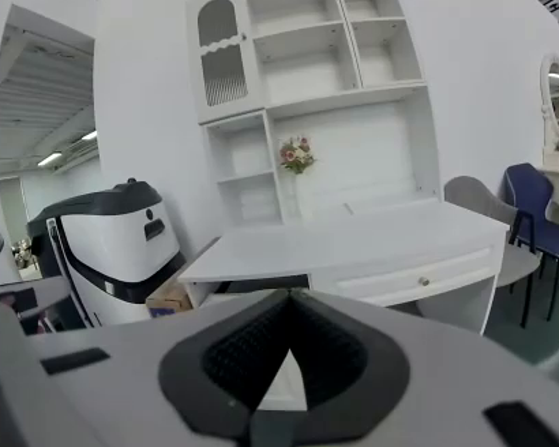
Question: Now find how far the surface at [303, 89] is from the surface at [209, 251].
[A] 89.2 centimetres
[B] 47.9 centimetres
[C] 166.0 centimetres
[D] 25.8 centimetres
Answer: [A] 89.2 centimetres

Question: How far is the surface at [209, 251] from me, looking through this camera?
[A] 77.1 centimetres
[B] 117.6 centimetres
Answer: [A] 77.1 centimetres

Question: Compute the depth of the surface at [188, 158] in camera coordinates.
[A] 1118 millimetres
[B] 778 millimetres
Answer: [A] 1118 millimetres

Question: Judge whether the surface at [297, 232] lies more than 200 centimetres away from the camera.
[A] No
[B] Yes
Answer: [A] No

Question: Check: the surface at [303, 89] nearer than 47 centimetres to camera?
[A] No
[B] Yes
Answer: [A] No

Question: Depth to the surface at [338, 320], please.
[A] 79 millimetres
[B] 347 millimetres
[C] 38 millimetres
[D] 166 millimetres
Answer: [A] 79 millimetres

